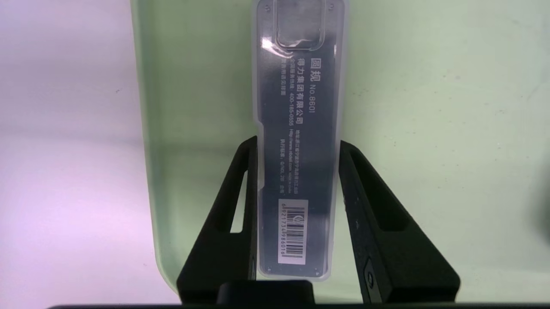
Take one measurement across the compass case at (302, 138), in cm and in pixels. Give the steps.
Real span ≈ 3.8 cm
Opposite edges: (258, 137), (338, 140)
Span in pixels = sqrt((338 - 258)^2 + (140 - 137)^2) = 80 px
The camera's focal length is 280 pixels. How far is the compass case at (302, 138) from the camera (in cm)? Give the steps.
Distance = focal length * real span / span in pixels = 280 * 3.8 / 80 = 13.3 cm
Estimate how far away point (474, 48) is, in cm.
11.6
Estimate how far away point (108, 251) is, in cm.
16.9
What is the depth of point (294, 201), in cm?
14.2
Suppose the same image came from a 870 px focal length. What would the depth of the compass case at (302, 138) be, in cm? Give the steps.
Distance = focal length * real span / span in pixels = 870 * 3.8 / 80 = 41.3 cm
